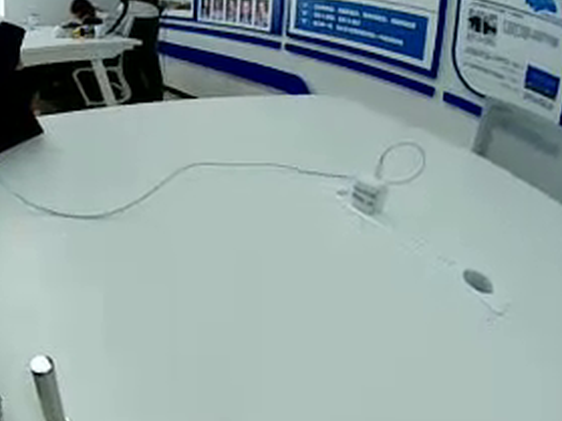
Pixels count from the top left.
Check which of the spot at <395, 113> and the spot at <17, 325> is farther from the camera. the spot at <395, 113>
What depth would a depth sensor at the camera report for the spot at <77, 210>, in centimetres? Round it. 41cm
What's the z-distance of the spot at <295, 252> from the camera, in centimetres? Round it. 41cm
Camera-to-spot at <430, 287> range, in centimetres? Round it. 41cm
